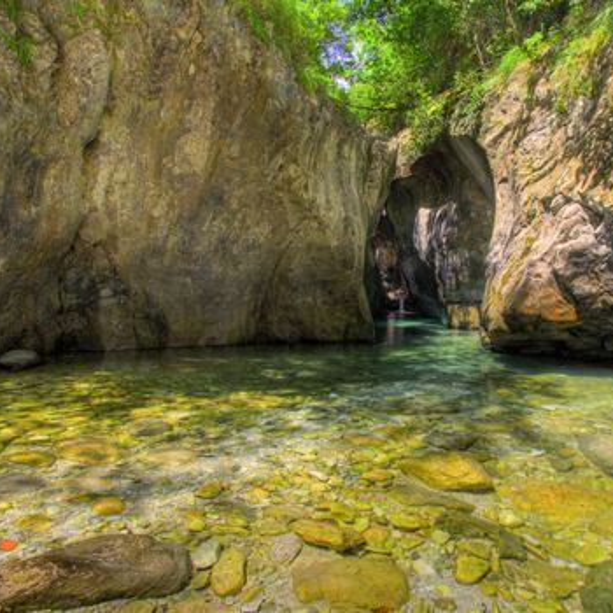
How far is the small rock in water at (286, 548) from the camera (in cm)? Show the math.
Edge pixels: (270, 547), (302, 547)
Physical span ≈ 15.0 cm
Span in pixels = 302 - 270 = 32 px
Focal length ≈ 480 px
Distance from the camera = focal length · physical span / span in pixels = 480 · 15.0 / 32 = 225.0 cm
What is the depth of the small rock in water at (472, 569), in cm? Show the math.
Edge pixels: (452, 568), (491, 568)
Physical span ≈ 16.9 cm
Span in pixels = 491 - 452 = 39 px
Distance from the camera = focal length · physical span / span in pixels = 480 · 16.9 / 39 = 208.0 cm
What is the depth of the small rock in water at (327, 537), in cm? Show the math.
Edge pixels: (291, 526), (362, 543)
Physical span ≈ 35.3 cm
Span in pixels = √((362 - 291)² + (543 - 526)²) = 73 px
Distance from the camera = focal length · physical span / span in pixels = 480 · 35.3 / 73 = 232.1 cm
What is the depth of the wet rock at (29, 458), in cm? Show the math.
Edge pixels: (5, 458), (53, 458)
Physical span ≈ 30.4 cm
Span in pixels = 53 - 5 = 48 px
Distance from the camera = focal length · physical span / span in pixels = 480 · 30.4 / 48 = 304.0 cm
